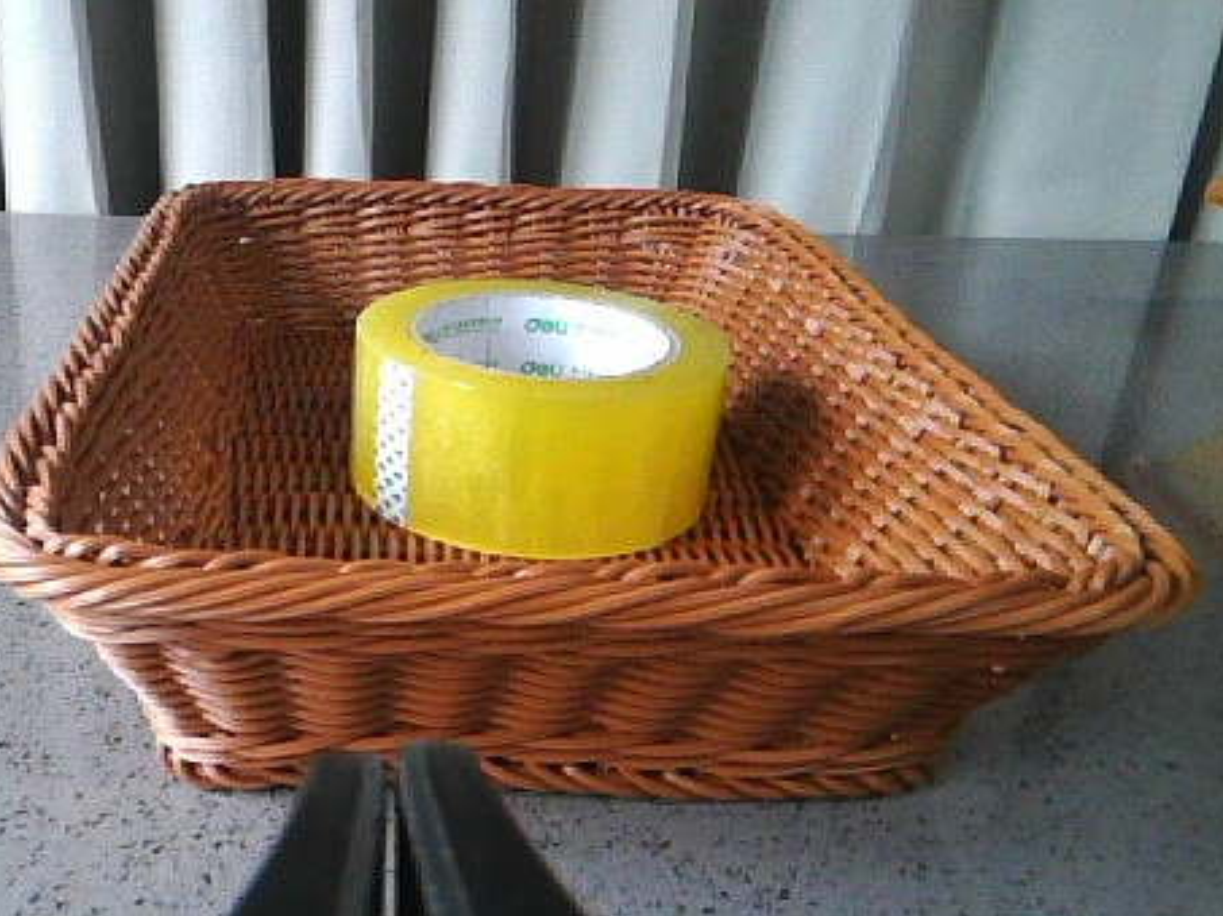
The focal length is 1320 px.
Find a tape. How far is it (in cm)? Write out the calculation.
Location: (538, 417)
Endpoints: (354, 405), (714, 433)
Size in the image = √((714 - 354)² + (433 - 405)²) = 361 px
Real size ≈ 10.4 cm
Distance from the camera = focal length × real size / size in the image = 1320 × 10.4 / 361 = 38.0 cm
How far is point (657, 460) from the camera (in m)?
0.36
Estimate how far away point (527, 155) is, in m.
0.77
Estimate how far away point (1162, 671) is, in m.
0.35
